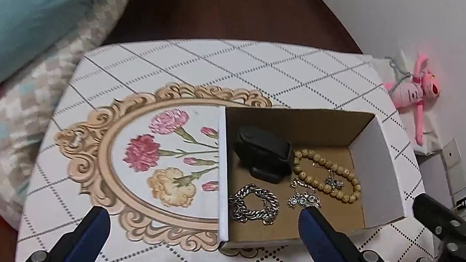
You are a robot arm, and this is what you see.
Of the open cardboard box and the flower medallion, the one farther from the camera is the flower medallion.
From the viewpoint of this photo, the black watch is 8.3 inches away.
From the image, the width of the black watch is estimated at 2.5 inches.
